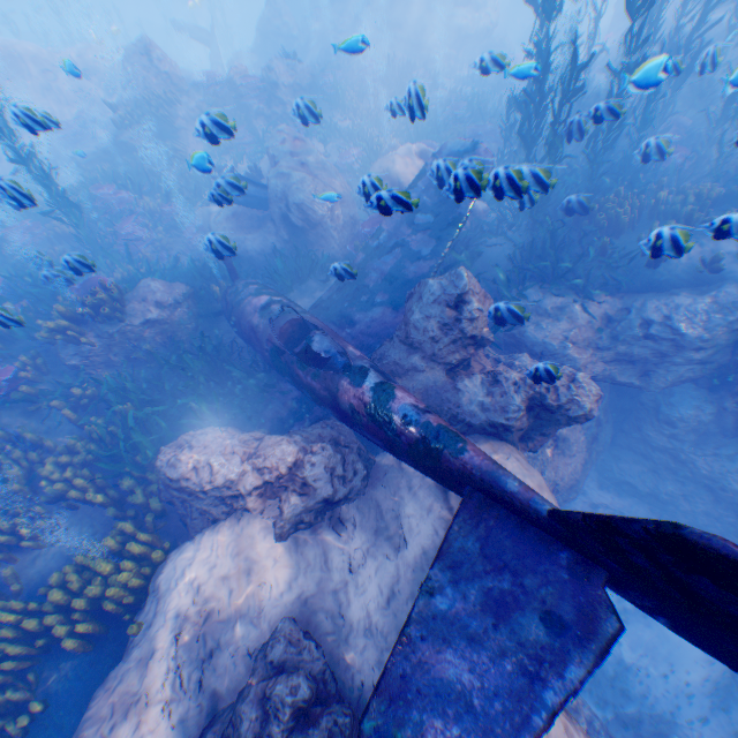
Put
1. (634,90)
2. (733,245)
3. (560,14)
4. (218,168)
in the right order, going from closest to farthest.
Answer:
(634,90)
(733,245)
(218,168)
(560,14)

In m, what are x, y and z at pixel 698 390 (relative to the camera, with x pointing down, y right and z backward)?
(0.51, 7.87, -8.82)

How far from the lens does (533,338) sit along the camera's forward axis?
805 centimetres

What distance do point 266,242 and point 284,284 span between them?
8.57 ft

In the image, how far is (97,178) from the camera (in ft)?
52.3

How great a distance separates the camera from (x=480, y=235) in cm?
1048

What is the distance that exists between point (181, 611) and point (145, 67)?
836 inches

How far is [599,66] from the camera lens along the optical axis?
20.0 metres

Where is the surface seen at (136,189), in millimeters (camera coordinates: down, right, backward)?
(-6925, -8973, -14250)

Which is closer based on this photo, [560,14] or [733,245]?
[733,245]

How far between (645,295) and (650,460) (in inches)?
186

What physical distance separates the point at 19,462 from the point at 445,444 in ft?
27.6

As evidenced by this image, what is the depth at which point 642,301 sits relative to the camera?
8.35 meters

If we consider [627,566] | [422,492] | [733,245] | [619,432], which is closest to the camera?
[627,566]

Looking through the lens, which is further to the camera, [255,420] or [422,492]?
[255,420]

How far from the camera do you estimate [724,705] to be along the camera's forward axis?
11219 millimetres

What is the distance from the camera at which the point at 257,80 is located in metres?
16.1

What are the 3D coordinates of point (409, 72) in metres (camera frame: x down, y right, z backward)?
(-15.26, 2.10, -18.97)

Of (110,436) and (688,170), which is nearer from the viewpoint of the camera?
(110,436)

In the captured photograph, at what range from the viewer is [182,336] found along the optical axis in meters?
8.92

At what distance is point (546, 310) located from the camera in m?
8.48

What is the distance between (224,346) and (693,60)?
1475cm

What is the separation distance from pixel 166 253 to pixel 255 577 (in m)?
12.6
